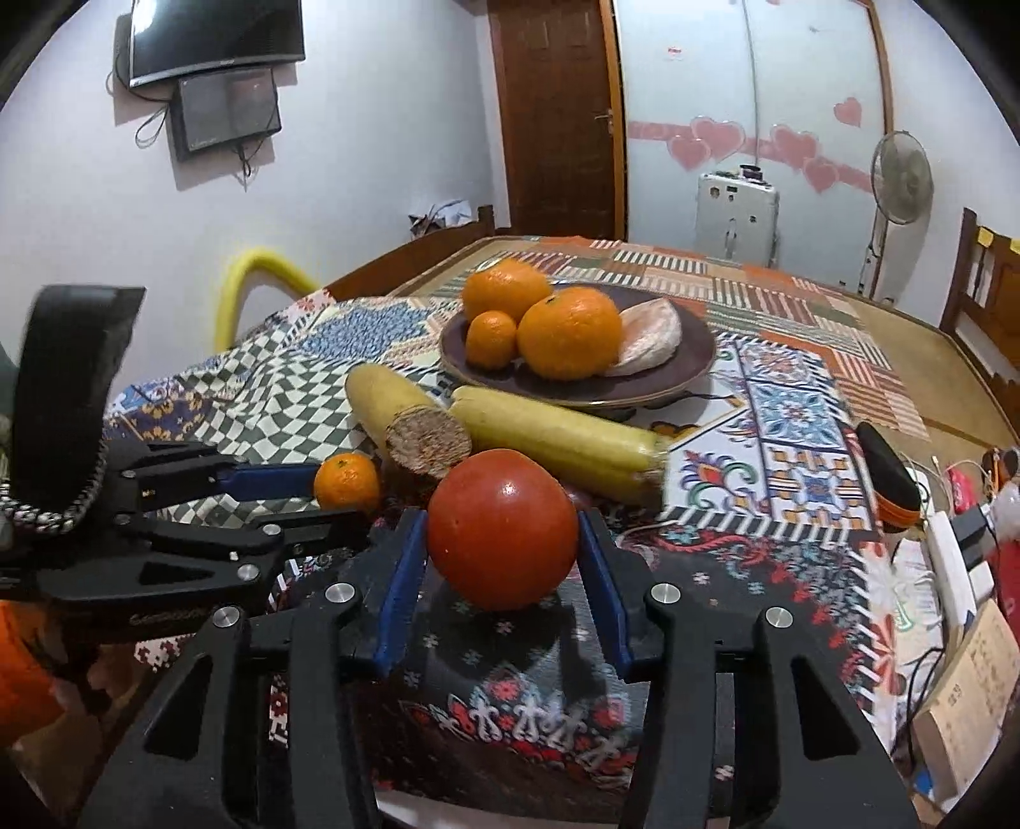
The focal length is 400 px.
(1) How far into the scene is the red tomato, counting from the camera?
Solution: Around 0.104 m.
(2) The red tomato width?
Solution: Around 0.047 m.
